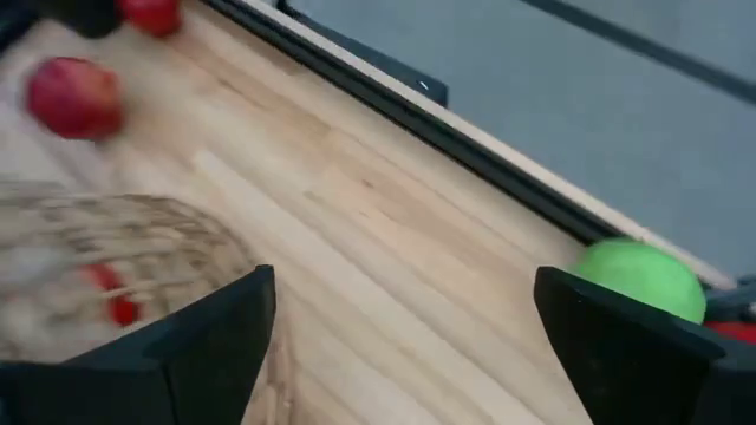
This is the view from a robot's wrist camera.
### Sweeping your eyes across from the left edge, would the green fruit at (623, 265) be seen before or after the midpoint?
After

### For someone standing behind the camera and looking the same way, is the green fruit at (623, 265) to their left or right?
Right

